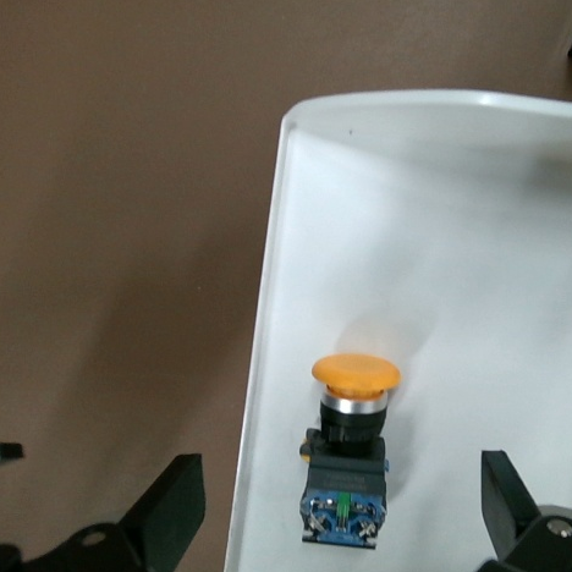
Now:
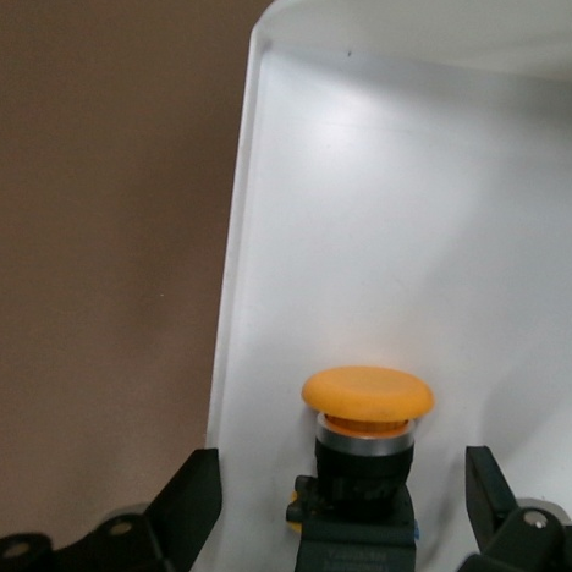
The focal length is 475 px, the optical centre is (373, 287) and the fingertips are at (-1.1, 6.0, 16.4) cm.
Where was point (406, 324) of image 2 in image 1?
[386, 325]
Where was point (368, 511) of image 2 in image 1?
[353, 449]
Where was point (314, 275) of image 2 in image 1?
[322, 289]
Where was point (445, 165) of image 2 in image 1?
[418, 213]
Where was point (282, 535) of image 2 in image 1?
[297, 467]
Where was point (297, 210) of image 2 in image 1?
[312, 243]
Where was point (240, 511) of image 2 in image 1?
[268, 450]
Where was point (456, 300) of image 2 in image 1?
[422, 309]
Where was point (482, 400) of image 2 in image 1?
[438, 379]
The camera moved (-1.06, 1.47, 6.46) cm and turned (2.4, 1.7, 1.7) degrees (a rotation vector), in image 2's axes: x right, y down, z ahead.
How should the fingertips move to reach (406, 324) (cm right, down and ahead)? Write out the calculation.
Same point in image 1: (386, 325)
Lens distortion: small
Without the rotation = (386, 325) rotated by (-2.4, -1.7, -1.7) degrees = (373, 345)
Parallax in x = 373 - 406 = -33 px
Pixels from centre = 373 - 373 = 0 px
Depth = (focal length × move right - pixels from centre × move ahead) / parallax = (475 × (-1.06) - 0 × 6.46) / (-33) = (-503.5 - 0) / (-33) = -503.5 / (-33) = 15.3 cm
Right of the camera = (x - centre x) × depth / focal length = (406 - 373) × 15.3 / 475 = 1.1 cm
Down from the camera = (y - centre y) × depth / focal length = (324 - 287) × 15.3 / 475 = 1.2 cm
From the fingertips = (right, down, depth) - fingertips = (1.1, 1.2, 15.3) - (-1.1, 6.0, 16.4) = (2.2, -4.8, -1.1) cm
Is that point where the fingertips would close? no
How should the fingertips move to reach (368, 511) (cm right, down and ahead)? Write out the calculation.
Same point in image 1: (353, 449)
Lens distortion: small
Without the rotation = (353, 449) rotated by (-2.4, -1.7, -1.7) degrees = (344, 473)
Parallax in y = 473 - 511 = -38 px
Pixels from centre = 473 - 287 = 186 px
Depth = (focal length × move down - pixels from centre × move ahead) / parallax = (475 × 1.47 - 186 × 6.46) / (-38) = (698.25 - 1201.56) / (-38) = -503.31 / (-38) = 13.2 cm
Right of the camera = (x - centre x) × depth / focal length = (368 - 373) × 13.2 / 475 = -0.1 cm
Down from the camera = (y - centre y) × depth / focal length = (511 - 287) × 13.2 / 475 = 6.2 cm
From the fingertips = (right, down, depth) - fingertips = (-0.1, 6.2, 13.2) - (-1.1, 6.0, 16.4) = (1.0, 0.2, -3.2) cm
Is that point where the fingertips would close? maybe
